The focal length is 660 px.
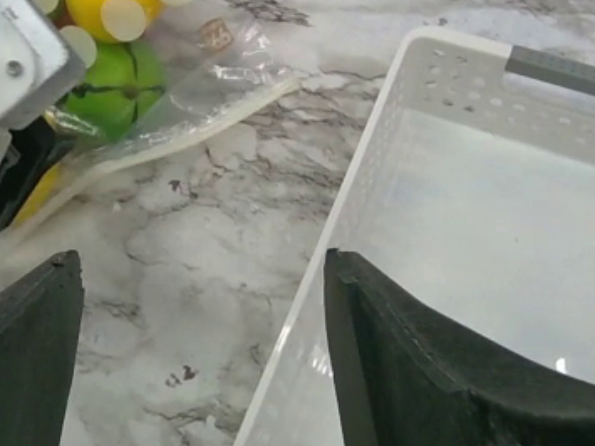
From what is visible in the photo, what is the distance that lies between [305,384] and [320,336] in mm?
32

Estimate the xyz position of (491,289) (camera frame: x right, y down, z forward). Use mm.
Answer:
(125, 42, 442)

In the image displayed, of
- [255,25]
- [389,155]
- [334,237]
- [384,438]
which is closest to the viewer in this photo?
[384,438]

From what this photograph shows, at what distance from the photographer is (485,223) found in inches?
18.02

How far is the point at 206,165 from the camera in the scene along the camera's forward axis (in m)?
0.484

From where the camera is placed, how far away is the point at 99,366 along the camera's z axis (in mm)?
435

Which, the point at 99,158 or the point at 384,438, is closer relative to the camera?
the point at 384,438

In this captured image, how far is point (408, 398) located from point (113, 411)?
37.9 centimetres

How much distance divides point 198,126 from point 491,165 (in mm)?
211

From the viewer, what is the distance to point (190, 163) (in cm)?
48.6

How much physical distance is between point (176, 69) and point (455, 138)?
0.217m

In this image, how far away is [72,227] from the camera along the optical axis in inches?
18.54

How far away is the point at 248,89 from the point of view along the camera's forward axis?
50.6cm

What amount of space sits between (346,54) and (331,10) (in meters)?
0.044

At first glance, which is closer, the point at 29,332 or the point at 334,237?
the point at 29,332

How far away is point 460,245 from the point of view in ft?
1.486

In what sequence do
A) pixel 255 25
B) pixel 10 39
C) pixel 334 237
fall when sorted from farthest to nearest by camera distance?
pixel 255 25 > pixel 334 237 > pixel 10 39

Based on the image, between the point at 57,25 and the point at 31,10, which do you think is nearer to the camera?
the point at 31,10

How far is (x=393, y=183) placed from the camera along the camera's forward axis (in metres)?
0.471

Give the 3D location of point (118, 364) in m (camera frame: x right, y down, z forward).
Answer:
(-0.120, 0.094, 0.435)

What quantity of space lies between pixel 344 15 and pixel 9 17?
0.343 m

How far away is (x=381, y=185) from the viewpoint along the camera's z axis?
47.1 centimetres

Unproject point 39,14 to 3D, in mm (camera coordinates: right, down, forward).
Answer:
(-96, -78, 233)
